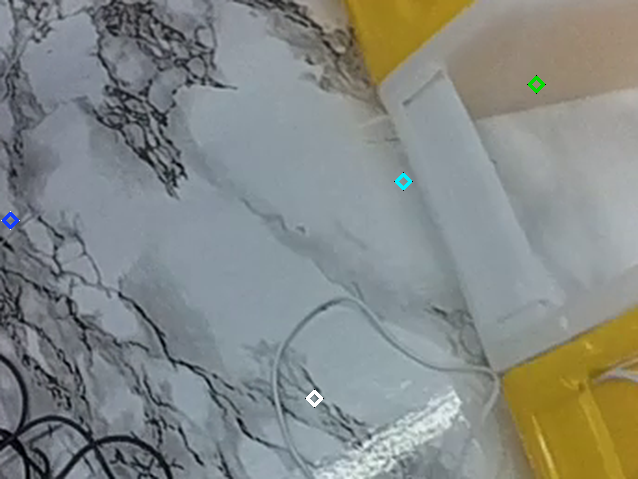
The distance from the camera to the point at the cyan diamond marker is 263 mm.
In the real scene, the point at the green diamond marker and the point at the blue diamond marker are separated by 232 mm, point to point.
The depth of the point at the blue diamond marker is 254 mm.
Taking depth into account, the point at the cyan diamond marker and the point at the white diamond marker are 97 mm apart.
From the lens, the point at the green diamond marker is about 257 mm away.
